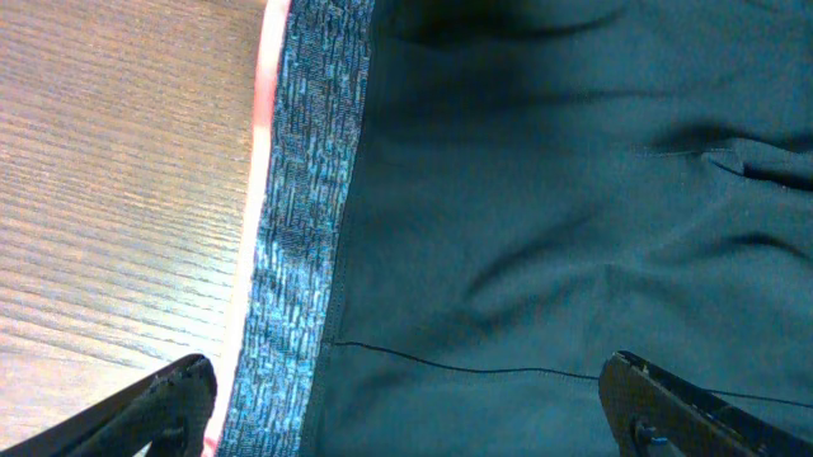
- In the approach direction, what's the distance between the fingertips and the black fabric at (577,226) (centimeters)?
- 12 centimeters
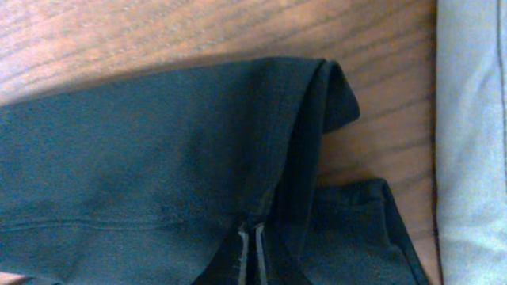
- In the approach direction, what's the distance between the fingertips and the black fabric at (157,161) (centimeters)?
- 3 centimeters
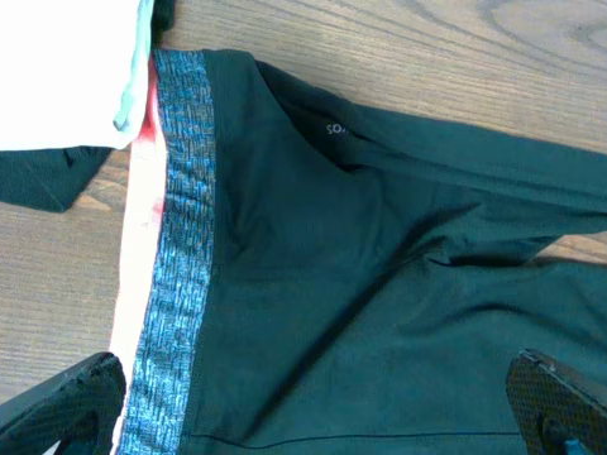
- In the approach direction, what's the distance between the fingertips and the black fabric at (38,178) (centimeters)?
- 19 centimeters
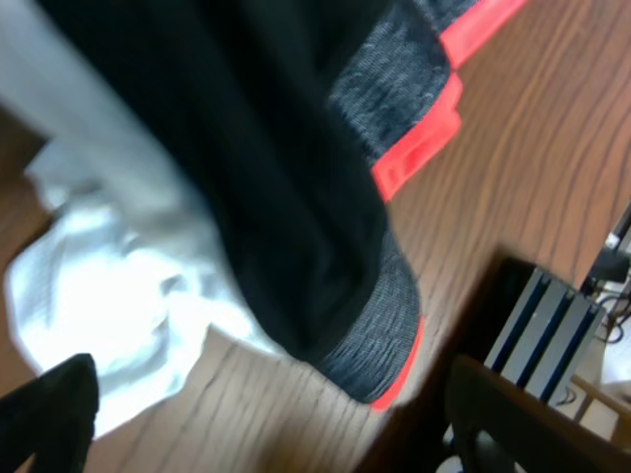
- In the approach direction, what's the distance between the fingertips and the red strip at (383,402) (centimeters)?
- 5 centimeters
